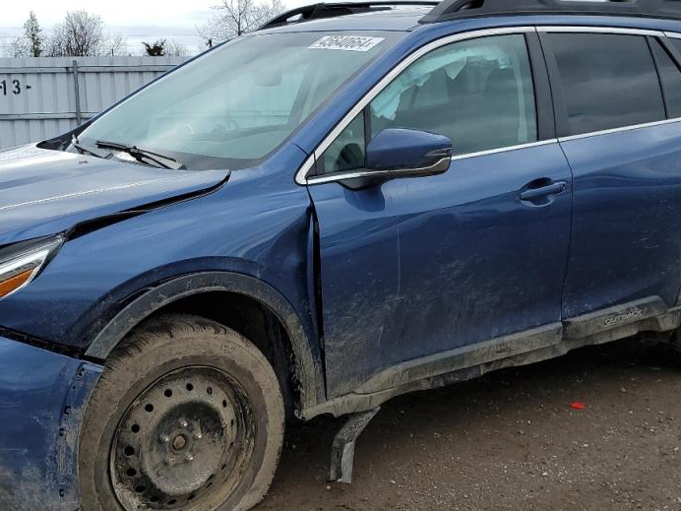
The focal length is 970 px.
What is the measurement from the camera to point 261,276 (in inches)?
129

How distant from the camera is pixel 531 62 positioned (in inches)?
168

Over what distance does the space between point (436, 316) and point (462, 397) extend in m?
1.20

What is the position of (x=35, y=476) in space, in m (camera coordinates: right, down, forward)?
(-0.91, 0.66, 2.83)

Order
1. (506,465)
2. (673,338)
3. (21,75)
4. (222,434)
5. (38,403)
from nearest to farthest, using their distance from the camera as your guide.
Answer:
(38,403), (222,434), (506,465), (673,338), (21,75)

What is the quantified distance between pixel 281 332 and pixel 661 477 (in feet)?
5.62

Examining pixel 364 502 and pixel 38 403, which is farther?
pixel 364 502

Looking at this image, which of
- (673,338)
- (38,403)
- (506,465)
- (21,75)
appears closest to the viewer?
(38,403)

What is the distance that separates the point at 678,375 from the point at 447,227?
217 cm

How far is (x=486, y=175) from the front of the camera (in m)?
3.91

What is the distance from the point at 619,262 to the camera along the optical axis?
14.5 ft

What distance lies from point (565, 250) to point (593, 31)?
110cm

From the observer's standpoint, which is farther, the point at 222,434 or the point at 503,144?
the point at 503,144

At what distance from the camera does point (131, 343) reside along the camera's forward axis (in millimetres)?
3053

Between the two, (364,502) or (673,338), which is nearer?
(364,502)

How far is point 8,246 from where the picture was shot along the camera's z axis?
2.86 metres

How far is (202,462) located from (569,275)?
1.85 m

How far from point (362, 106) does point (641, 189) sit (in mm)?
1514

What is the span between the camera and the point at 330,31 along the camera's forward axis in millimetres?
4228

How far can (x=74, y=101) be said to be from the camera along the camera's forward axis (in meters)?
20.8

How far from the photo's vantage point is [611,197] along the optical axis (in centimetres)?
432

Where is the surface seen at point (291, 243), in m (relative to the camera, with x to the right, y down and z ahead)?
(-0.17, -0.04, 3.36)

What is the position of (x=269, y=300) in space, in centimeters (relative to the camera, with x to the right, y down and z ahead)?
(-25, 16, 331)
